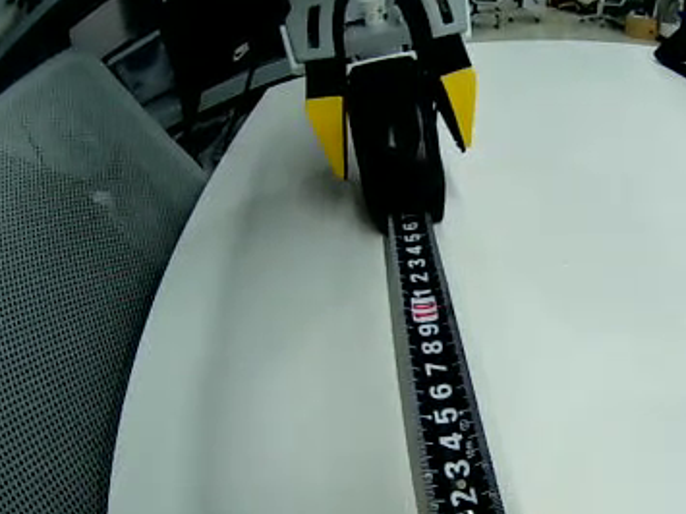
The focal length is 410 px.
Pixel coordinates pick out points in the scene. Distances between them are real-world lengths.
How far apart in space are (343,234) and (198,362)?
0.11m

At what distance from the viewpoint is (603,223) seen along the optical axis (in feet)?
0.64

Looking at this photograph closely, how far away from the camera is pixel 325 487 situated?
134 mm

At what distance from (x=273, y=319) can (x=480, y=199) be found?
13.6 centimetres

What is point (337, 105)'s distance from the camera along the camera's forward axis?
21.5cm

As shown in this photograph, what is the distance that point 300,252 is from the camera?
0.794ft

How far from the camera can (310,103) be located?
8.52 inches

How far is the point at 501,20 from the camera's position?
3891 millimetres

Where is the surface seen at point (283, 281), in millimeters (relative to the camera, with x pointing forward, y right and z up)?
(227, -33, -12)

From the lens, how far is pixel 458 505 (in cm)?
10.5

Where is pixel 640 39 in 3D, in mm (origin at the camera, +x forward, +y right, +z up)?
(3106, 2831, 2567)

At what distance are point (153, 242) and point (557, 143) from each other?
0.32m

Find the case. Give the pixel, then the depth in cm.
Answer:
[395,134], 19.9 cm

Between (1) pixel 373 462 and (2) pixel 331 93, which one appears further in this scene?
(2) pixel 331 93

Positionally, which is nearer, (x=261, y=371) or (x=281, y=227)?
(x=261, y=371)

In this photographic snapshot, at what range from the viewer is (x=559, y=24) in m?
3.59

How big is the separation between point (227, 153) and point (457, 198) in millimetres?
267

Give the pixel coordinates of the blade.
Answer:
[435, 397]

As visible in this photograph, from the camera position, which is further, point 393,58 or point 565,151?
point 565,151
